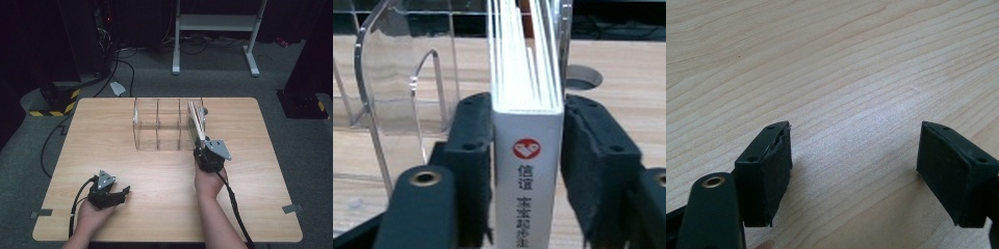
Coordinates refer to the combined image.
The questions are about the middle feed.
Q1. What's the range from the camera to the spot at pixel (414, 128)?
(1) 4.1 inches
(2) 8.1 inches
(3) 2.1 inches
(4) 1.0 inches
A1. (2)

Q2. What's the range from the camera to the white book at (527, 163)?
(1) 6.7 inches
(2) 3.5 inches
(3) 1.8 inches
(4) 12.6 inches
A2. (2)

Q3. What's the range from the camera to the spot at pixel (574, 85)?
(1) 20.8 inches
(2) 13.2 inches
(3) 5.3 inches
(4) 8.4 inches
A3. (2)

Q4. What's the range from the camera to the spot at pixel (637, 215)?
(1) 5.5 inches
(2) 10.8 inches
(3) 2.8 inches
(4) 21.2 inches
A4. (3)

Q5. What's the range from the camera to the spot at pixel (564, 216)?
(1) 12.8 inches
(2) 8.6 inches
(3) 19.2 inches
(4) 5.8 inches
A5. (2)

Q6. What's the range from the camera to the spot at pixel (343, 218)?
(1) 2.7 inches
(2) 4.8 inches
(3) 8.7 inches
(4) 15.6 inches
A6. (3)

